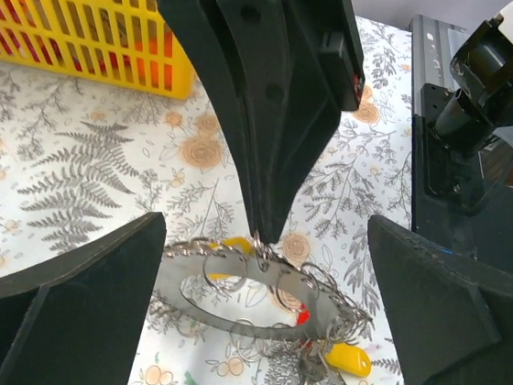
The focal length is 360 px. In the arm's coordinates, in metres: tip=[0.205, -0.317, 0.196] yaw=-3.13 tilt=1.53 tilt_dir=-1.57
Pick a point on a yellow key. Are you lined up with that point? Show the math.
Yellow key: at (350, 358)
Where the gripper would land, going straight down: (253, 262)
Offset right in the image ≈ 0.092 m
Offset up in the image ≈ -0.019 m
Image right, in the arm's axes = (cos(yaw), sin(yaw)) = (cos(-3.13), sin(-3.13)) = (-1.000, -0.012)
Image up, in the arm's axes = (-sin(yaw), cos(yaw)) = (0.012, -1.000)
Move = offset right × image right + offset up × image up = 0.092 × (-1.000, -0.012) + (-0.019) × (0.012, -1.000) = (-0.092, 0.018) m
Goal = tip + move = (0.205, -0.317) + (-0.092, 0.018) = (0.113, -0.299) m
Length of the move = √((-0.092)² + 0.018²) = 0.094 m
Lined up (within 0.02 m)? 0.094 ≥ 0.02, so no
